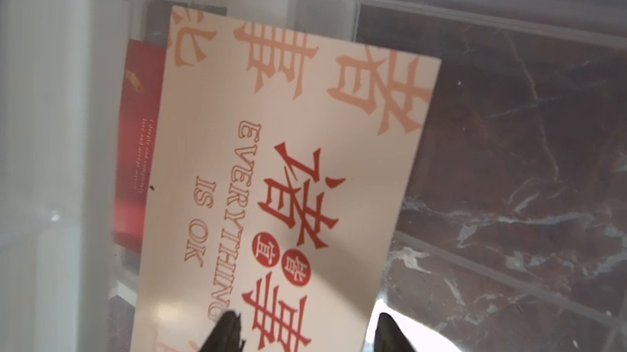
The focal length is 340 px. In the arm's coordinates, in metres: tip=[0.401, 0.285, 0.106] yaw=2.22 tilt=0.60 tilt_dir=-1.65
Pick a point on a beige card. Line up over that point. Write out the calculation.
Beige card: at (292, 114)
Spot straight below the gripper: (327, 298)
Gap right in the picture ≈ -0.013 m
Gap up in the picture ≈ 0.055 m
Picture right, in the arm's axes = (cos(yaw), sin(yaw)) = (cos(2.22), sin(2.22)) = (-0.605, 0.797)
Picture up, in the arm's axes = (-sin(yaw), cos(yaw)) = (-0.797, -0.605)
Move = gap right * picture right + gap up * picture up = -0.013 * (-0.605, 0.797) + 0.055 * (-0.797, -0.605) = (-0.036, -0.044) m
Target = tip + move = (0.401, 0.285) + (-0.036, -0.044) = (0.365, 0.241) m
Length of the move = sqrt((-0.036)^2 + (-0.044)^2) = 0.057 m
Lined up to begin with (within 0.02 m)? 0.057 >= 0.02, so no
